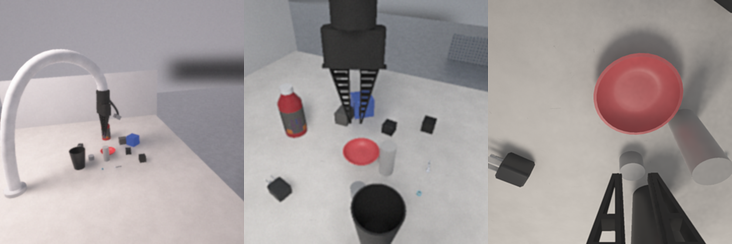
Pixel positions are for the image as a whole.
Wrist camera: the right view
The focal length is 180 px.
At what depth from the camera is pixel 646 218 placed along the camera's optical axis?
0.235m

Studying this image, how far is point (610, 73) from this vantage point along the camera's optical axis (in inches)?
6.89

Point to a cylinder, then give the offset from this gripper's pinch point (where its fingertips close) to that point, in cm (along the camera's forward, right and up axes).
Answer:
[699, 149], offset (4.5, 6.1, 1.0)

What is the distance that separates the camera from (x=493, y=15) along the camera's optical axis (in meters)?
0.160

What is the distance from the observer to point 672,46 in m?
0.171

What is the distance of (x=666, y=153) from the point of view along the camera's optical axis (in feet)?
0.806

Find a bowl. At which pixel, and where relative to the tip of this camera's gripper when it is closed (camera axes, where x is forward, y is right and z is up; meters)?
[638,93], offset (0.085, 0.016, 0.063)

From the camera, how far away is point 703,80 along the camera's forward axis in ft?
0.622

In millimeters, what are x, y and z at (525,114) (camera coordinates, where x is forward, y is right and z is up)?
(214, -99, 9)

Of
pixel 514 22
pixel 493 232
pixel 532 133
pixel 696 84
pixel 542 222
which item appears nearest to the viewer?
pixel 514 22

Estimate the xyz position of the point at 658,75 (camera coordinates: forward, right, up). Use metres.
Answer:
(0.181, 0.048, 0.047)

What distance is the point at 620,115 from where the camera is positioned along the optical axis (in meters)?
0.205

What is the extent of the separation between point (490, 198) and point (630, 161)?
0.252 m

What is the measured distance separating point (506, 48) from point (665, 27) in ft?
0.489

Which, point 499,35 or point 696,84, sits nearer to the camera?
point 499,35

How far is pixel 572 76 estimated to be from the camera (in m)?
0.188

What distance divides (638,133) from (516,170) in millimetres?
161

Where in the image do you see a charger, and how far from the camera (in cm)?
(511,168), 22.9 cm

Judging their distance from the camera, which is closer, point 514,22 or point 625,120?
point 514,22

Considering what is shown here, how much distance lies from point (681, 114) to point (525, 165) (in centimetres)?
20.6
